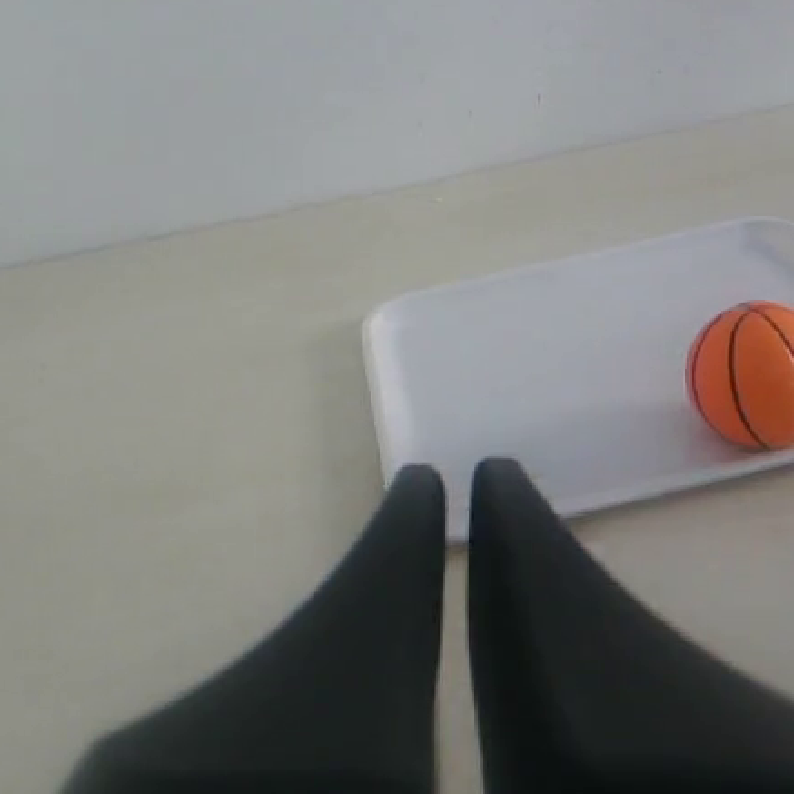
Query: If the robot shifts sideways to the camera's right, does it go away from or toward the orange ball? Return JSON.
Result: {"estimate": "toward"}
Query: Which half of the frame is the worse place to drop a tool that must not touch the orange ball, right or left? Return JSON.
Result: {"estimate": "right"}
